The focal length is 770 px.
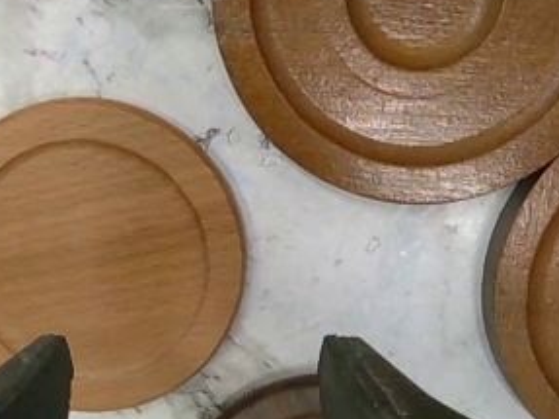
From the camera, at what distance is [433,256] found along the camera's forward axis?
22.1 cm

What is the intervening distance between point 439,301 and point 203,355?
0.070 meters

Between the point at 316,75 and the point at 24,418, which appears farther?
the point at 316,75

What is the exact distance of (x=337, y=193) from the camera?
21.7cm

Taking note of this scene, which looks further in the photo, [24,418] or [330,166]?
[330,166]

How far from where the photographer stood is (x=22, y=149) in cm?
20.4

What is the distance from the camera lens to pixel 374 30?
0.671 ft

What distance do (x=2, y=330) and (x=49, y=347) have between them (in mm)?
94

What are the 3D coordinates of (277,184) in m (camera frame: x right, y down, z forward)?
(-0.001, -0.007, 0.216)

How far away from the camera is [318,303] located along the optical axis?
0.730 feet

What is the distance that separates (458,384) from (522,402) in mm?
19

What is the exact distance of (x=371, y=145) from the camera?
20.6 cm

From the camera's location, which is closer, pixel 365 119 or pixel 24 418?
pixel 24 418

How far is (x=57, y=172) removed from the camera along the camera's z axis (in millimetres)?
207

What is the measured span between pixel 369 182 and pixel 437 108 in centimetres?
2.6

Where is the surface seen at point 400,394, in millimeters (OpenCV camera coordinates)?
(17, 26, 108)

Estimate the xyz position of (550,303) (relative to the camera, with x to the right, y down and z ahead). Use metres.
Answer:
(0.074, 0.026, 0.215)

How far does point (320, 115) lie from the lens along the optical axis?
8.04 inches

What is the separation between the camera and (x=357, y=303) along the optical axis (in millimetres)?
223

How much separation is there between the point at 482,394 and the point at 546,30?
0.342 ft
